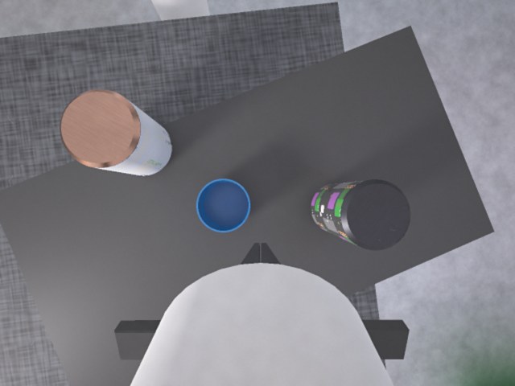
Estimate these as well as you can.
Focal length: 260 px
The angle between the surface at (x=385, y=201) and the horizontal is 0 degrees.
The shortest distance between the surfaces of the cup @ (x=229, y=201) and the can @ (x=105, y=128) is 0.06 m.
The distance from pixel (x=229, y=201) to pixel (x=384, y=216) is 0.19 m.
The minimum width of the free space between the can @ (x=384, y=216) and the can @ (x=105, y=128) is 0.20 m.
